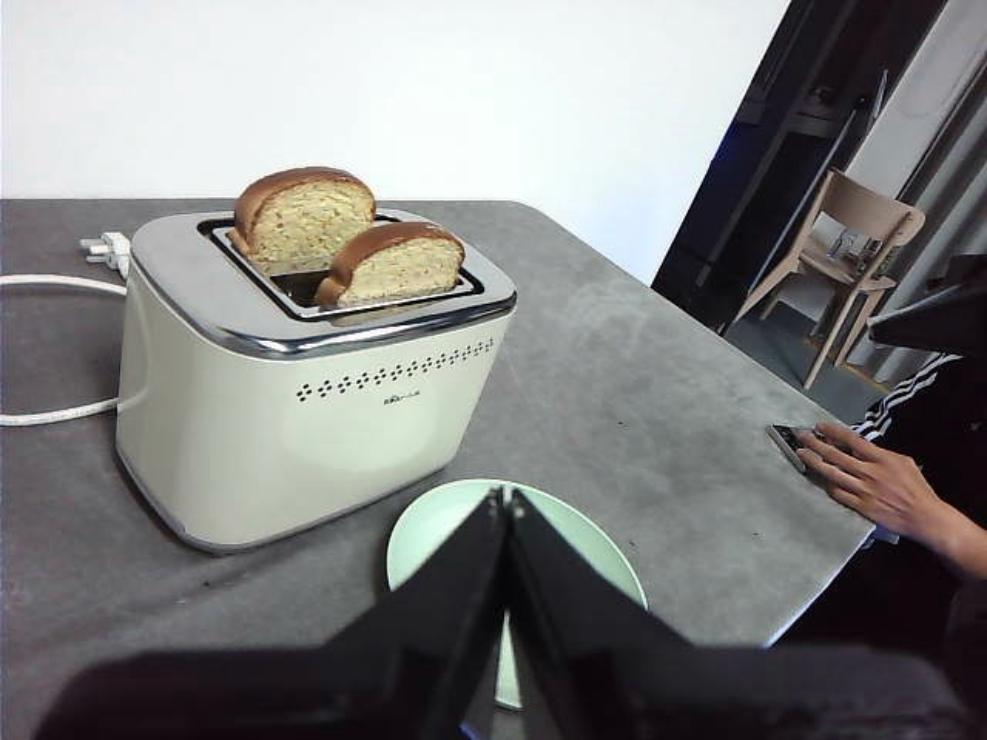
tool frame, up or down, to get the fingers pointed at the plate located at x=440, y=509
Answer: Down.
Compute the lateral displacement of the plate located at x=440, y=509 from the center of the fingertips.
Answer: Left: 5.0 centimeters.
